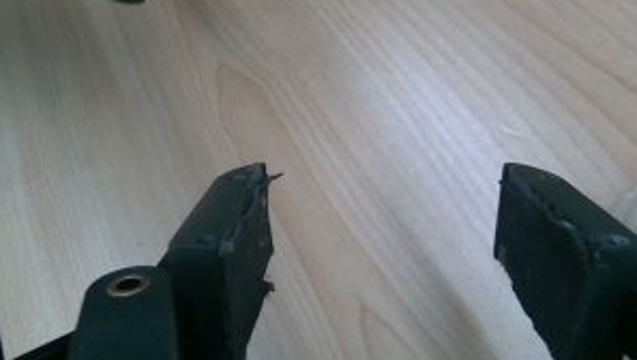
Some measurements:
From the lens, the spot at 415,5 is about 205 mm away.
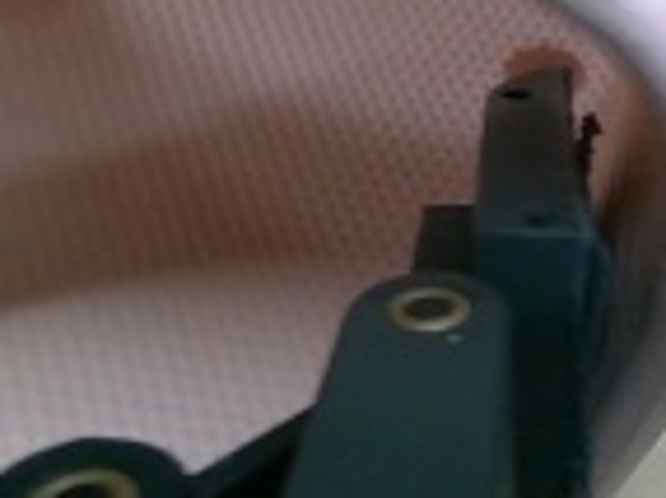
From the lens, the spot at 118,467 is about 67 mm away.
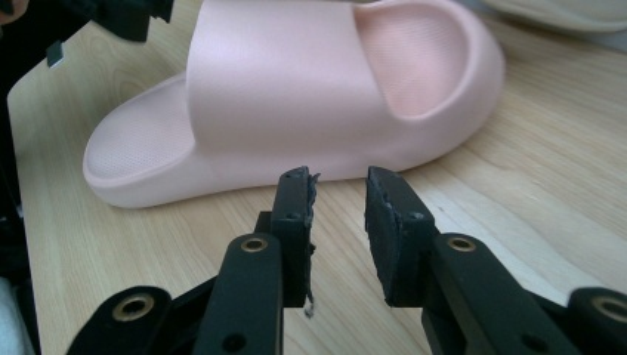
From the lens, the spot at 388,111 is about 141 mm away.
